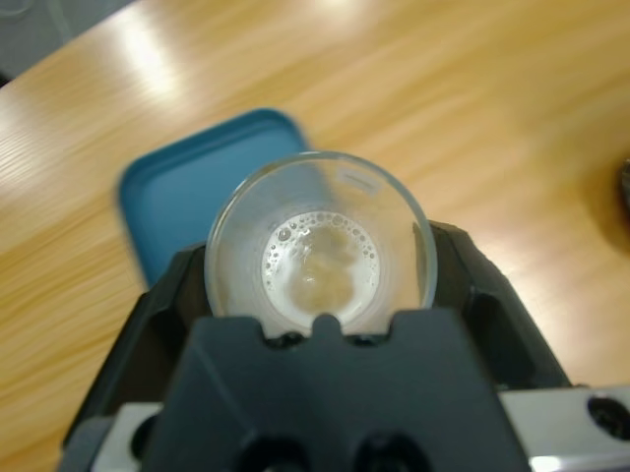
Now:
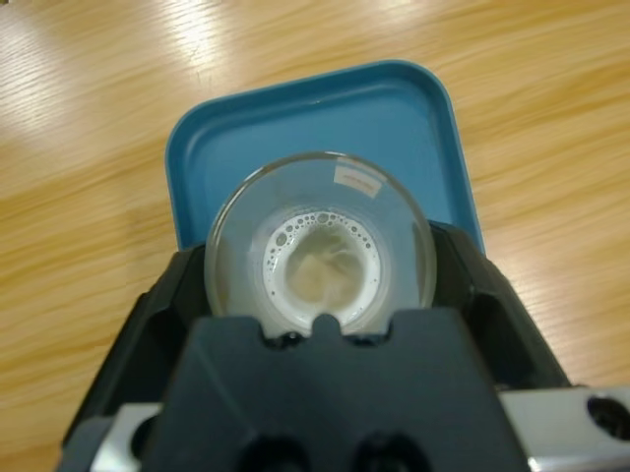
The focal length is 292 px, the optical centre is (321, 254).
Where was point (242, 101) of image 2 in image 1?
[168, 150]
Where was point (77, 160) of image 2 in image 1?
[58, 212]
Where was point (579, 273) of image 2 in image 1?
hidden
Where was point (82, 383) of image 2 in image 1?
[87, 375]
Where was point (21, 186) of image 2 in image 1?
[20, 238]
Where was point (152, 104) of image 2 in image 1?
[105, 162]
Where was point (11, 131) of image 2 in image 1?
[5, 198]
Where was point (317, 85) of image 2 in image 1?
[218, 130]
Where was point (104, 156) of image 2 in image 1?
[77, 206]
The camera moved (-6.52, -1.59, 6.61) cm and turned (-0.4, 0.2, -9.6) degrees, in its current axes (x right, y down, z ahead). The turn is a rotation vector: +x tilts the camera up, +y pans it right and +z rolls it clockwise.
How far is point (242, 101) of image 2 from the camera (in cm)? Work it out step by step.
Same point in image 1: (168, 150)
Lens distortion: small
With the camera's turn undone = (168, 150) rotated by (0.4, -0.2, 9.6) degrees = (186, 123)
Disparity in x = 186 - 242 = -56 px
Pixels from centre = 186 - 321 = -135 px
Depth = (focal length * move right - pixels from centre * move ahead) / disparity = (292 * (-6.52) - (-135) * 6.61) / (-56) = (-1903.84 - (-892.35)) / (-56) = -1011.49 / (-56) = 18.1 cm
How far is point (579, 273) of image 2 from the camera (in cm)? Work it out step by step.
Same point in image 1: hidden, so can't triangulate
Depth by eye ≈ 16.7 cm
